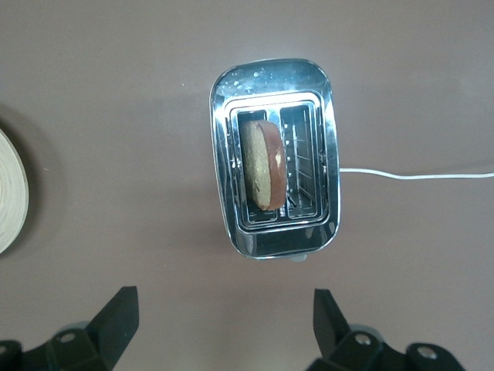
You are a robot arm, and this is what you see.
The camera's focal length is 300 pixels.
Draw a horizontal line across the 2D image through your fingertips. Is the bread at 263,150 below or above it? Above.
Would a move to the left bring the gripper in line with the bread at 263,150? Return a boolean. False
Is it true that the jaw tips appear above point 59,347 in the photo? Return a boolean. True.
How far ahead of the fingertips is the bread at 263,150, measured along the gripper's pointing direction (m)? Around 0.171 metres.
